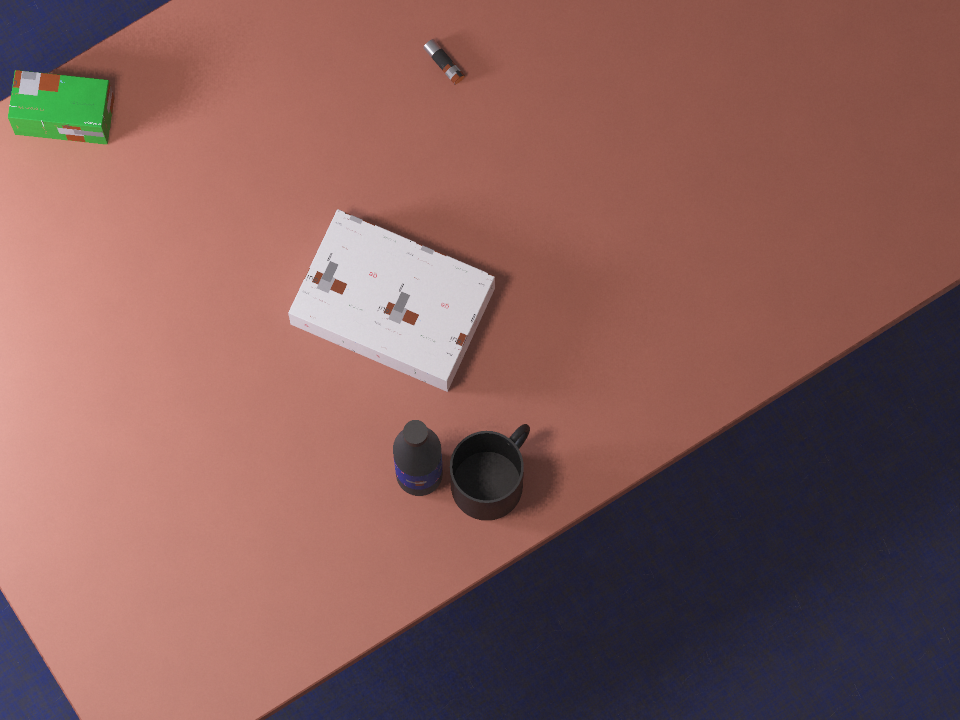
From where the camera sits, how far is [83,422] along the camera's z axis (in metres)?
4.484

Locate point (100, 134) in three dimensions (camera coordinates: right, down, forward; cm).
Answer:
(-49.1, -29.2, 453.5)

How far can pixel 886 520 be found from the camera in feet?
17.643

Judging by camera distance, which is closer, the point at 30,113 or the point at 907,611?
the point at 30,113

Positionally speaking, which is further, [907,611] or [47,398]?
[907,611]

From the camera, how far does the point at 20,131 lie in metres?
4.563

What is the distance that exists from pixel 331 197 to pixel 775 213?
1.894ft

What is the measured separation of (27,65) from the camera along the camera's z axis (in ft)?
18.262

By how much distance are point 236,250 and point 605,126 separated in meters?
0.508

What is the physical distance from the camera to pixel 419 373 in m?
4.461

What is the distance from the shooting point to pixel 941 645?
5.329 m

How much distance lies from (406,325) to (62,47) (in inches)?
52.59

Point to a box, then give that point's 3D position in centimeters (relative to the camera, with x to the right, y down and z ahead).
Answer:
(392, 300), at (-11.1, -7.6, 446.2)

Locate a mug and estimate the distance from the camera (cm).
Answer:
(488, 473), 446.1 cm

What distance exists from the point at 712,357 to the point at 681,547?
91.4cm

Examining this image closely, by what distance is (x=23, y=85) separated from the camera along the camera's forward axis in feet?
14.828

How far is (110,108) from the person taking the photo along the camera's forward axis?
14.979 feet

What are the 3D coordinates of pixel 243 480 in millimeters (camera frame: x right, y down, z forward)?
(-301, 154, 4464)
